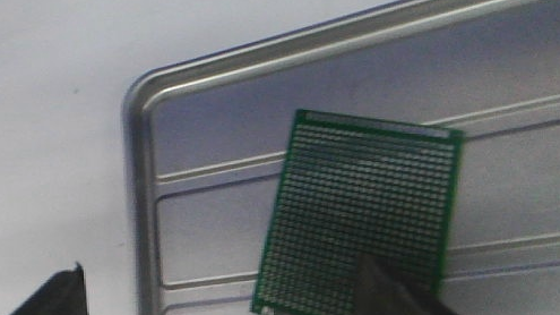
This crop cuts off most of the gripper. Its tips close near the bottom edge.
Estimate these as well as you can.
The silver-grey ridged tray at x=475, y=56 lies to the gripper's right.
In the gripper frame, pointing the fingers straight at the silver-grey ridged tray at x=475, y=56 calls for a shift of 3.6in to the right and 1.3in up.
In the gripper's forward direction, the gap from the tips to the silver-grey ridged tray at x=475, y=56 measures 4.1in.
